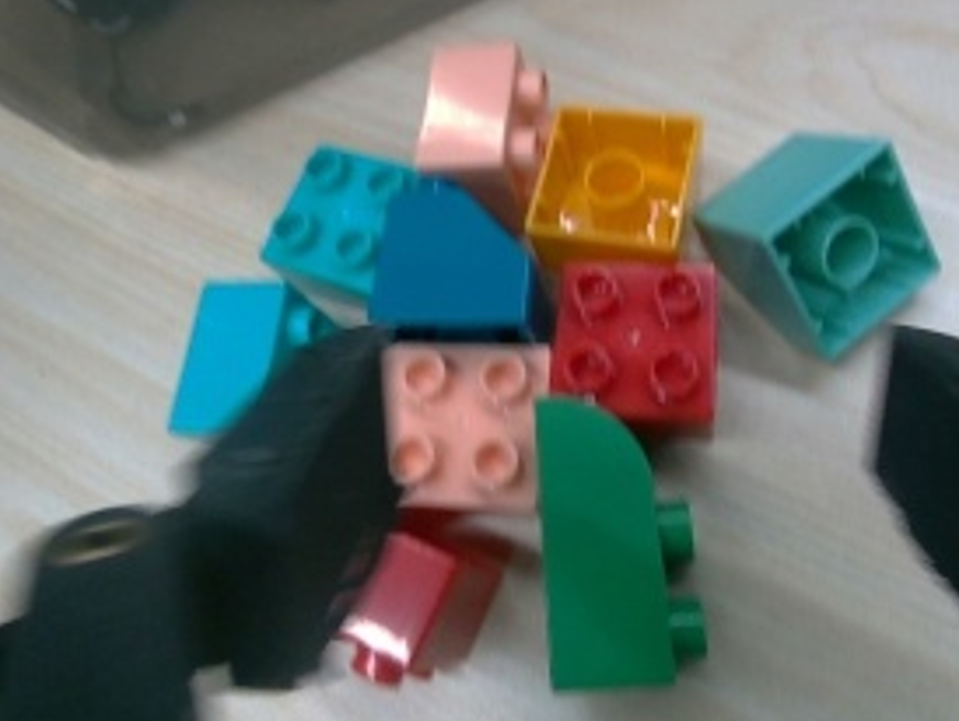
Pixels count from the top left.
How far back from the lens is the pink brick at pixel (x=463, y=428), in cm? 14.7 centimeters
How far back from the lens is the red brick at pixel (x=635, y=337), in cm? 14.8 centimeters
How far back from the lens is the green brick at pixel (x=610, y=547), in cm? 12.3 centimeters
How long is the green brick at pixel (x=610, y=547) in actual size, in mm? 42 millimeters
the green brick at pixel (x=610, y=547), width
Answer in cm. 2.4 centimeters
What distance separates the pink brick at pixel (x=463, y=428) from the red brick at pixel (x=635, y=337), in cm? 3.7 centimeters
